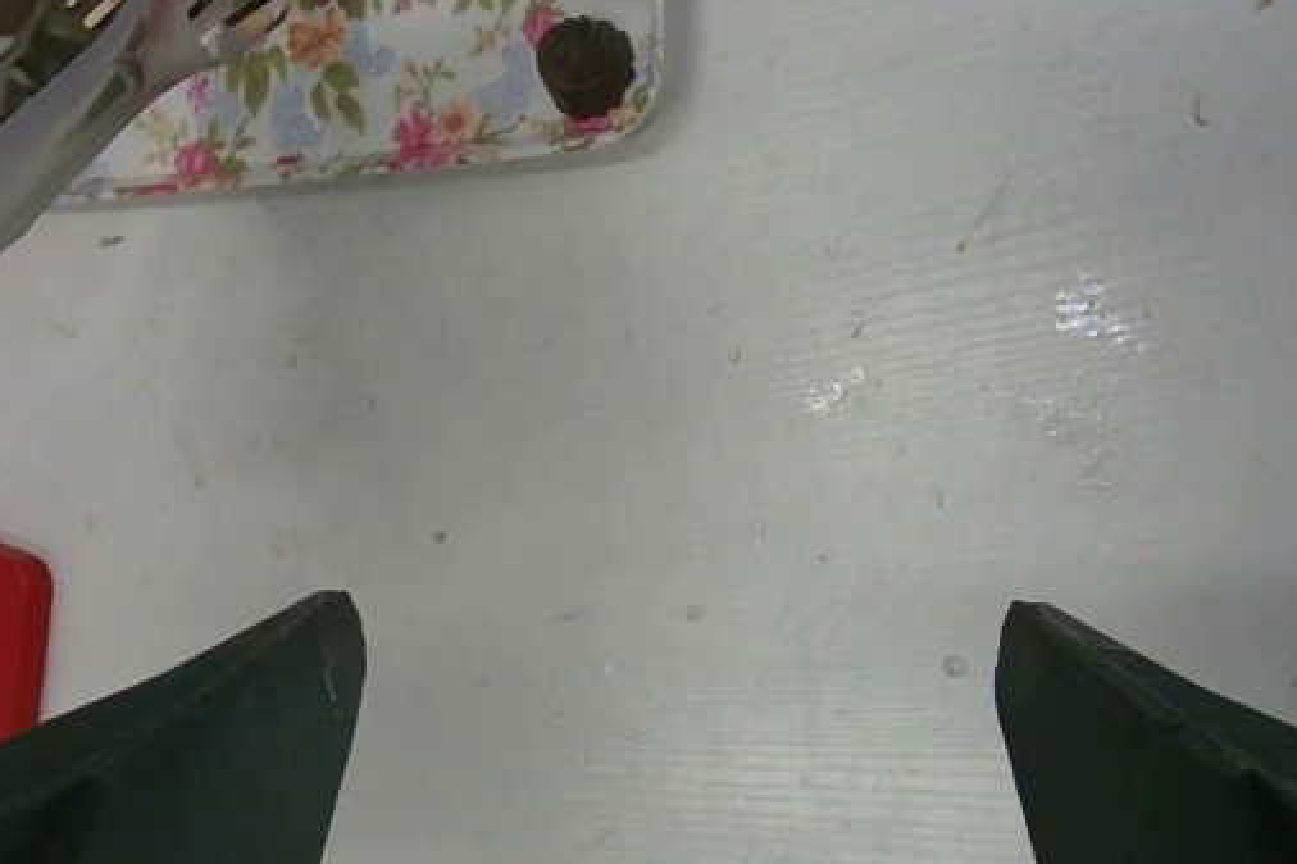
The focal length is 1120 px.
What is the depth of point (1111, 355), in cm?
28.7
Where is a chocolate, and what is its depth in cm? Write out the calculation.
Location: (583, 57)
Edges: (567, 22), (612, 111)
Apparent size = sqrt((612 - 567)^2 + (111 - 22)^2) = 100 px
True size ≈ 2.8 cm
Distance from the camera = focal length * true size / apparent size = 1120 * 2.8 / 100 = 31.4 cm
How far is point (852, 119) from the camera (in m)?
0.31
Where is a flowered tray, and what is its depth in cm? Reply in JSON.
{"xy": [385, 85], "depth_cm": 36.7}
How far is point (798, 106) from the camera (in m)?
0.32
